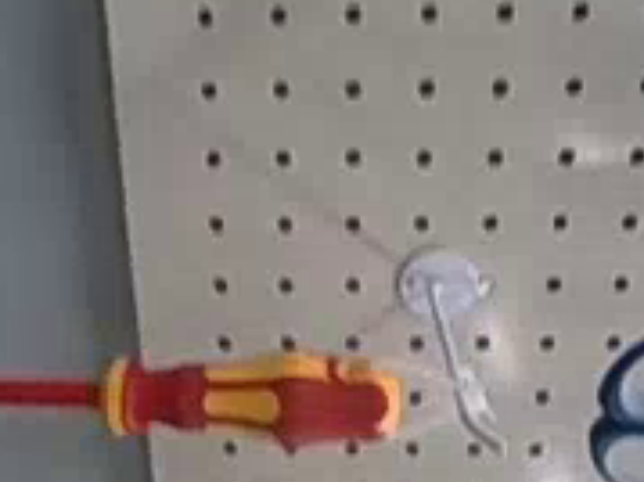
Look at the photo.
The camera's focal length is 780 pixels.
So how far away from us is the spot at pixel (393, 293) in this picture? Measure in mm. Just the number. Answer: 345
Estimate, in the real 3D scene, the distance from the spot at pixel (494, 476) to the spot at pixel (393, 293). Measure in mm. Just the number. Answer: 111
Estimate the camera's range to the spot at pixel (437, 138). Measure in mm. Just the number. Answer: 316
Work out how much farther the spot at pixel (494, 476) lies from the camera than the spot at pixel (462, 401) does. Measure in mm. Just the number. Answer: 116
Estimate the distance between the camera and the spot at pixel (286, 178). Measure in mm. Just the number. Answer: 323
